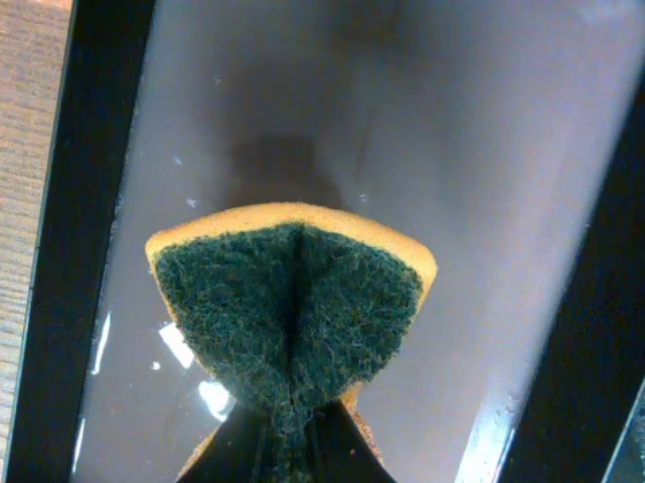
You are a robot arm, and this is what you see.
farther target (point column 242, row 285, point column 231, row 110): Point column 231, row 110
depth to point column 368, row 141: 16.0 centimeters
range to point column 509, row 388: 18.3 centimeters
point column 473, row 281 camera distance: 17.4 centimeters
